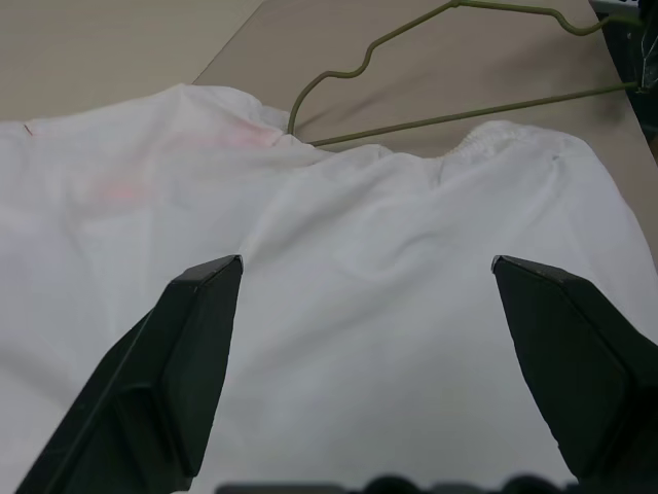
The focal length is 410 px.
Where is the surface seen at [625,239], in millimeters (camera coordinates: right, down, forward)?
(160, -6, 216)

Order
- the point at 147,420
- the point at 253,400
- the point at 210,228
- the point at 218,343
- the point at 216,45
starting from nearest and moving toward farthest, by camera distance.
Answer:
the point at 147,420 → the point at 218,343 → the point at 253,400 → the point at 210,228 → the point at 216,45

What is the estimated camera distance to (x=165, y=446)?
0.216ft

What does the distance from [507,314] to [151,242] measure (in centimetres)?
21.5

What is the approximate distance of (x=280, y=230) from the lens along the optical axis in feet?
0.786

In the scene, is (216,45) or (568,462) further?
(216,45)

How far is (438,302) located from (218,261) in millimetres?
140

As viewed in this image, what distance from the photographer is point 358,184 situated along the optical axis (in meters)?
0.260

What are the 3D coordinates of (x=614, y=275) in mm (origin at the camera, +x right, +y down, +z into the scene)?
(149, 13, 209)

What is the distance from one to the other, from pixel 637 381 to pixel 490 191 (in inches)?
8.17

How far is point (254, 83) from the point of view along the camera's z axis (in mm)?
375

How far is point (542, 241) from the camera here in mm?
226

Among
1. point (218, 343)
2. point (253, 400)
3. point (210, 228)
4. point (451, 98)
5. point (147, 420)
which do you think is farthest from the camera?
point (451, 98)

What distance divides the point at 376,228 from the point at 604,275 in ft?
0.398

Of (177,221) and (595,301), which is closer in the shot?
(595,301)

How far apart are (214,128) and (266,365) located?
21.8 cm

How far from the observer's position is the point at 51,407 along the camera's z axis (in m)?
0.188

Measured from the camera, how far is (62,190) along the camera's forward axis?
0.960ft

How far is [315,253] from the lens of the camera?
0.747ft

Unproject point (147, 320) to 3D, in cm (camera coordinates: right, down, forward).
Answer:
(-3.1, 1.2, 7.0)

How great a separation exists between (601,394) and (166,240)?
0.771ft

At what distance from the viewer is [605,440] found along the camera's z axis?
6.5 centimetres
